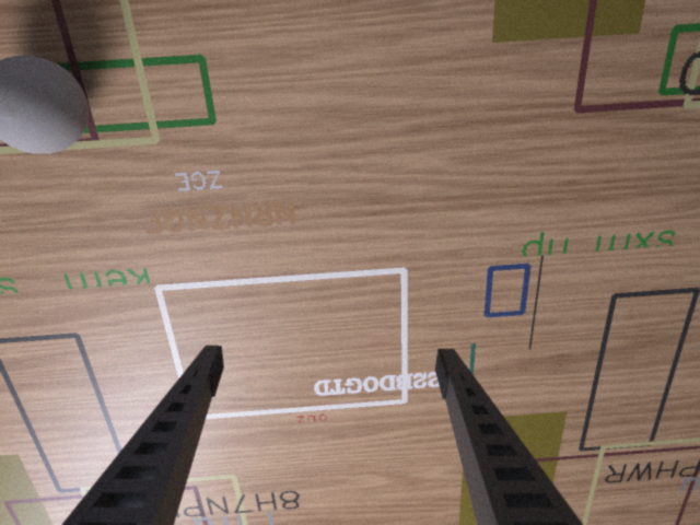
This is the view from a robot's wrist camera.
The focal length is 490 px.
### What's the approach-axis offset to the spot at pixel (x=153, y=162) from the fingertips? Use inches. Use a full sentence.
For the fingertips to be even with the spot at pixel (x=153, y=162), the arm must advance 4.2 inches.

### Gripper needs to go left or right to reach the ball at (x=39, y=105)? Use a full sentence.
The lateral correction needed for the ball at (x=39, y=105) is to the left.

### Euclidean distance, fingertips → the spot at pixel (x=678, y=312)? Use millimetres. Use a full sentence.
The gap between the jaw tips and the spot at pixel (x=678, y=312) is about 245 millimetres.

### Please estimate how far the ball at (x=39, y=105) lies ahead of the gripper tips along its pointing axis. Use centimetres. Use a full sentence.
Depth-wise, along the approach, the ball at (x=39, y=105) lies in front of the fingers by 7.1 centimetres.

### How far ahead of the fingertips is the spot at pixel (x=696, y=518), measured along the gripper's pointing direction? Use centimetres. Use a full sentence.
The forward offset of the spot at pixel (x=696, y=518) from the gripper's fingertips along the approach axis is 11.0 centimetres.

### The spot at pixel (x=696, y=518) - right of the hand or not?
yes

